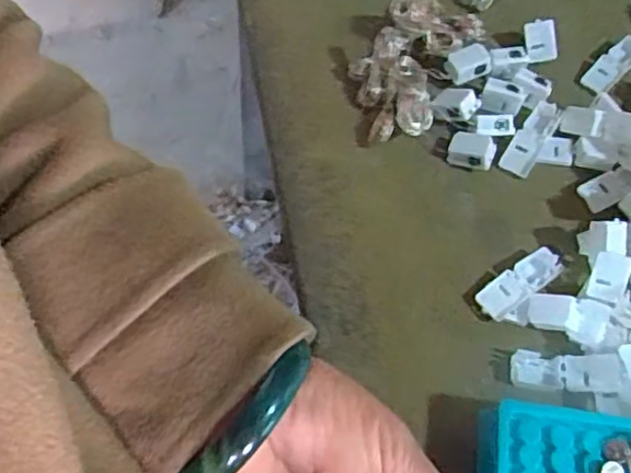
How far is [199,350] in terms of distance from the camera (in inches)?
9.65

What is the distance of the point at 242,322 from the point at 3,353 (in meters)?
0.09

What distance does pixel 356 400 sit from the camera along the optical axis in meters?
0.25

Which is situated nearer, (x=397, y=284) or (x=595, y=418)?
(x=595, y=418)

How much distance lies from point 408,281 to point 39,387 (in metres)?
0.24

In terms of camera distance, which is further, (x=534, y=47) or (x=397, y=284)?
(x=534, y=47)

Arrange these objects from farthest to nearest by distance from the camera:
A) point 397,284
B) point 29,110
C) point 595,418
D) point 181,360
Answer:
point 397,284 → point 595,418 → point 29,110 → point 181,360

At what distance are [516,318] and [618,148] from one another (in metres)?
0.13

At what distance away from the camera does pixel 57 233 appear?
0.829 feet

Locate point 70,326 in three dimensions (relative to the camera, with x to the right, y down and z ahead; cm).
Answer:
(-8.9, 3.3, 24.7)

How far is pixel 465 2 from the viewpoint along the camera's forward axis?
48.6 cm

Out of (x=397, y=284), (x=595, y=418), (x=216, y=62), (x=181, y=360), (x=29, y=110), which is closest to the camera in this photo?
(x=181, y=360)

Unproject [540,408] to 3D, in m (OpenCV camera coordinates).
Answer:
(0.108, 0.083, 0.322)

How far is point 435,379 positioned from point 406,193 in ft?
0.37

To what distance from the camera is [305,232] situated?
1.300 ft

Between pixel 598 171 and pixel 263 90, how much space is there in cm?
22.0

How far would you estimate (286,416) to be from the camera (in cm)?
24.0

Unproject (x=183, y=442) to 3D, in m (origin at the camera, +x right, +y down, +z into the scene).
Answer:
(-0.047, 0.074, 0.242)

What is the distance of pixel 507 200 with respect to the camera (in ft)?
1.36

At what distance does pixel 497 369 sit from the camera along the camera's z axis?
365 mm

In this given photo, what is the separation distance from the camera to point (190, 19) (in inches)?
53.05

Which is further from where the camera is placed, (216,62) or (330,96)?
(216,62)

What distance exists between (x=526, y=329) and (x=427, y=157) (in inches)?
4.75
